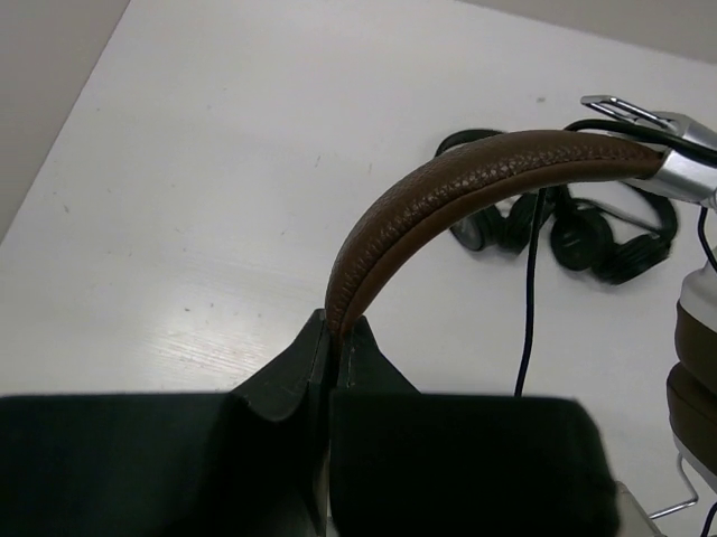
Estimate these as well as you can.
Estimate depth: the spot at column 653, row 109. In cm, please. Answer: It's roughly 60.8 centimetres from the lens.
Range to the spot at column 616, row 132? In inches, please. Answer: Roughly 4.2 inches from the viewpoint.
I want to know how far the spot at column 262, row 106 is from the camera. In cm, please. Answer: 55.0 centimetres.
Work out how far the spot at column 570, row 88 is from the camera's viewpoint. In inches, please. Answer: About 23.8 inches.
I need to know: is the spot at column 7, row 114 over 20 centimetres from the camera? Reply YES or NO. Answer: YES
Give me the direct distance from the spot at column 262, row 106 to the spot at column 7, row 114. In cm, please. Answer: roughly 26.5 centimetres
